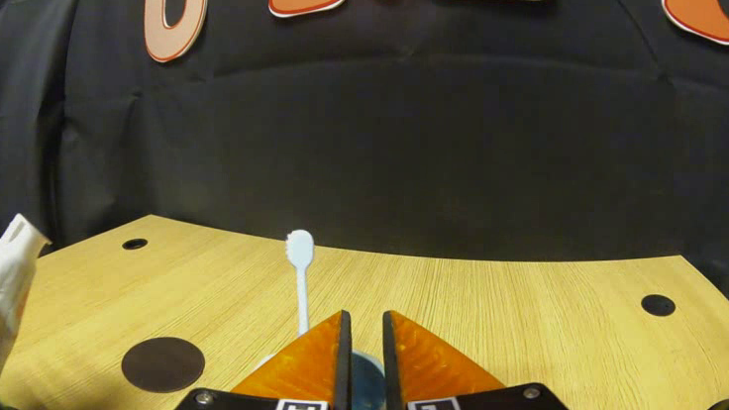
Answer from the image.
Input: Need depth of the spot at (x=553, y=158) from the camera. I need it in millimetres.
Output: Depth: 333 mm.
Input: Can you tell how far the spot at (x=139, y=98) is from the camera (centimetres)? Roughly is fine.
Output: Somewhere near 55 cm.
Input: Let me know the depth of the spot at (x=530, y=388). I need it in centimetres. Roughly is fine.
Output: That's 7 cm.
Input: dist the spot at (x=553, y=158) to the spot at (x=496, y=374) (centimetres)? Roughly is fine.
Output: Estimated: 28 cm.
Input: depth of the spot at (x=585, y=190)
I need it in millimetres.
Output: The camera is 335 mm from the spot at (x=585, y=190).
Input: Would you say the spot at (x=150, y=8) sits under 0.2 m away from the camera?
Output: no
